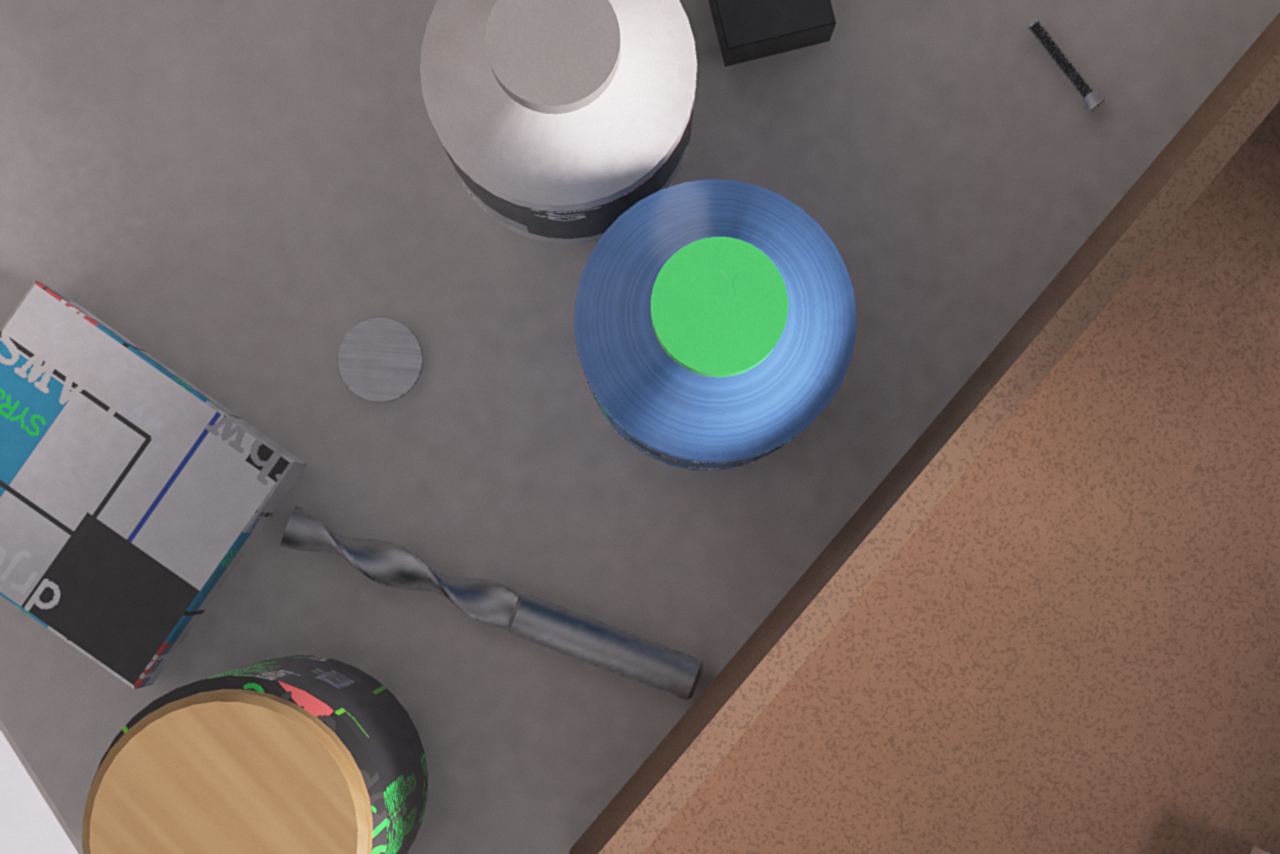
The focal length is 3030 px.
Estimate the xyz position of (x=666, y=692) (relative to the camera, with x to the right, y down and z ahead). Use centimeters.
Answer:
(0.7, 6.9, 79.1)

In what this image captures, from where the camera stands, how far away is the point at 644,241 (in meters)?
0.692

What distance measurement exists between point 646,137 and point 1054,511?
6.63 inches

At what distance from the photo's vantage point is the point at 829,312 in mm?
694

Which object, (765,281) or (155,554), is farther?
(155,554)

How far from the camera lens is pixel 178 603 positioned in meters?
0.770

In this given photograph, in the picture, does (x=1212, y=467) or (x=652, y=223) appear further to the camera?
(x=1212, y=467)

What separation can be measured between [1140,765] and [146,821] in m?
0.278

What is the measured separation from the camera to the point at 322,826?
25.54 inches

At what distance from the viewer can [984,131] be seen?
31.66 inches

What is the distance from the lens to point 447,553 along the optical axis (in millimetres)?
800

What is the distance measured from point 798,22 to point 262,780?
251mm

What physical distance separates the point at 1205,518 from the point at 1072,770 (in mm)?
75

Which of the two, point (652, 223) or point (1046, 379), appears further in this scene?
point (1046, 379)

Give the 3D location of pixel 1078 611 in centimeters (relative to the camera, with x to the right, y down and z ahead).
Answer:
(11.5, 4.8, 79.6)

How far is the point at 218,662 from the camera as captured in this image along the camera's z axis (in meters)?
0.799

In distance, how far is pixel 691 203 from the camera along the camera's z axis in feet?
2.285
